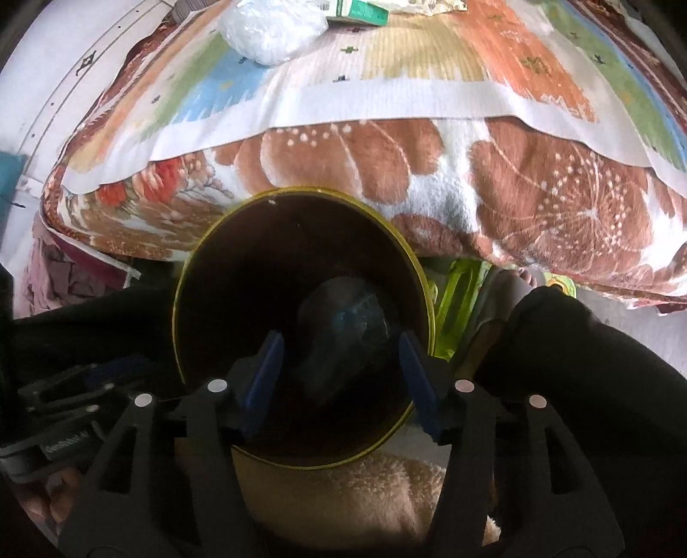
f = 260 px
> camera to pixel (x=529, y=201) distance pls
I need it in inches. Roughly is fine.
Around 6 in.
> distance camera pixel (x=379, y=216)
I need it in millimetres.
Around 195 mm.
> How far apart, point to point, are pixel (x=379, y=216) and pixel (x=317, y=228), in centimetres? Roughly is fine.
Around 10 cm.
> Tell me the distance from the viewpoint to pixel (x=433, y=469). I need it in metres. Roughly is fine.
Around 0.22 m.
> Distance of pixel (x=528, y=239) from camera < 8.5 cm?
No.
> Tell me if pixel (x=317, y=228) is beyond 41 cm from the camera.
No.
